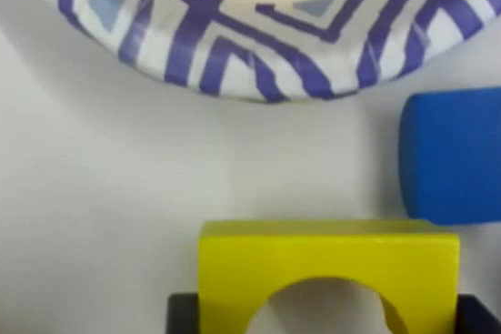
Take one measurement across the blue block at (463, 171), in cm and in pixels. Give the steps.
True span ≈ 3.5 cm
Edge pixels: (463, 90), (463, 223)
Span in pixels = 223 - 90 = 133 px
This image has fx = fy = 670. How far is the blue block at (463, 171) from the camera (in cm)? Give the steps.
Distance from the camera = focal length * true span / span in pixels = 670 * 3.5 / 133 = 17.6 cm
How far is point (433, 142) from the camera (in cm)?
17.7
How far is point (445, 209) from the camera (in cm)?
18.2
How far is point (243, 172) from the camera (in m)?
0.200
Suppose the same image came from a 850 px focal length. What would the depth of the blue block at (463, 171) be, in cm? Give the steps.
Distance from the camera = focal length * true span / span in pixels = 850 * 3.5 / 133 = 22.4 cm
